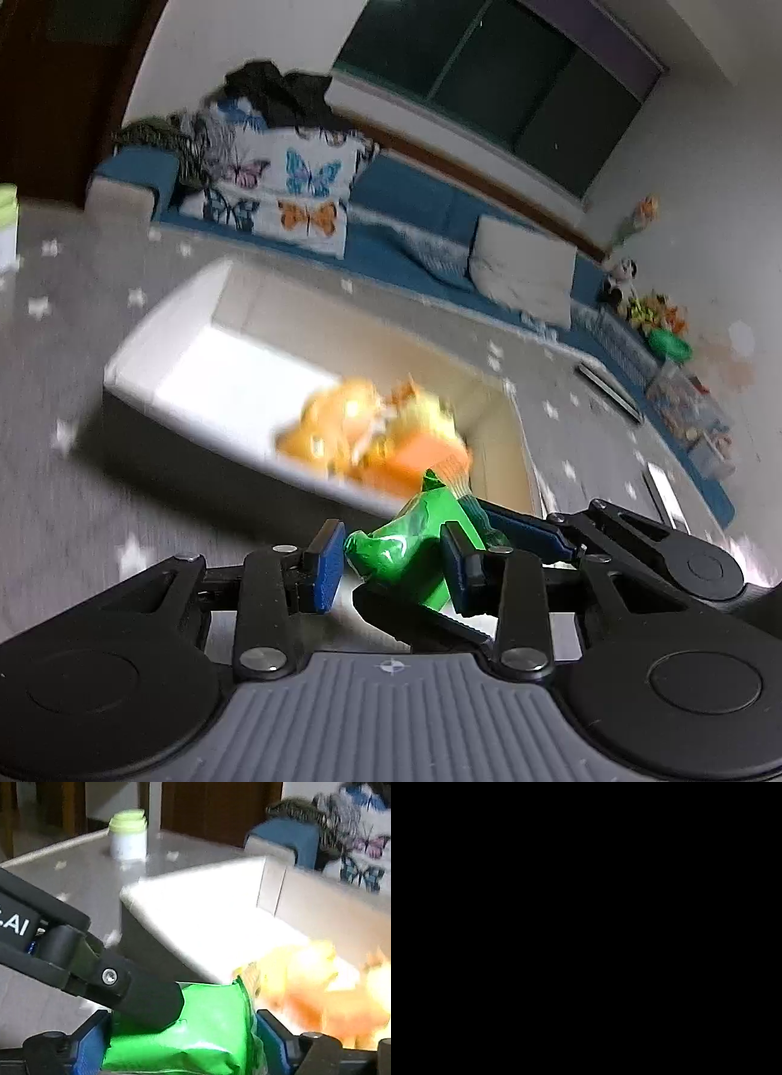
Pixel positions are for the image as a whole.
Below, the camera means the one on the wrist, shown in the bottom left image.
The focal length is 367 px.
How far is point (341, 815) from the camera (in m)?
1.392
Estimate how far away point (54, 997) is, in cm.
29.9
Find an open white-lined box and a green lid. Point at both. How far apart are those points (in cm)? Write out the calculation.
Open white-lined box: pixel (281, 889), depth ≈ 40.4 cm
Green lid: pixel (128, 819), depth ≈ 56.3 cm
Gap in the image plane ≈ 23.7 cm
Depth gap = 56.3 - 40.4 = 15.9 cm
Straight-line distance = √(gap in the image plane² + depth gap²) = √(23.7² + 15.9²) = 28.5 cm
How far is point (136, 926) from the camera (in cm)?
30.6
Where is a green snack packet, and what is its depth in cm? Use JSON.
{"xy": [189, 1039], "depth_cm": 12.2}
